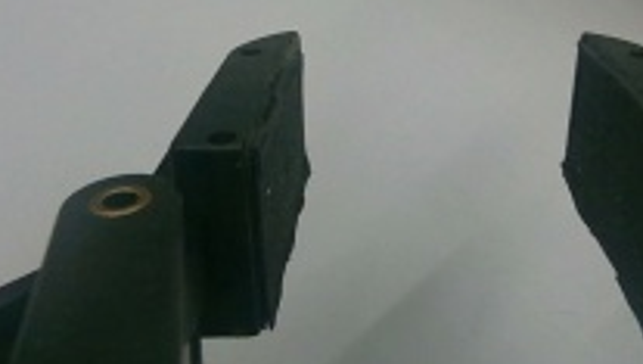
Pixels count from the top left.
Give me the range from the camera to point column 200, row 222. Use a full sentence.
The distance from the camera to point column 200, row 222 comes out to 8.2 centimeters.
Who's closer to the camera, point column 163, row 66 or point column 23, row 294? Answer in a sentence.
Of point column 163, row 66 and point column 23, row 294, the camera is closer to point column 23, row 294.
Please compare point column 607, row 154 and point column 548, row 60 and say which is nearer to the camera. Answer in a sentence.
Measured from the camera, the closer of point column 607, row 154 and point column 548, row 60 is point column 607, row 154.
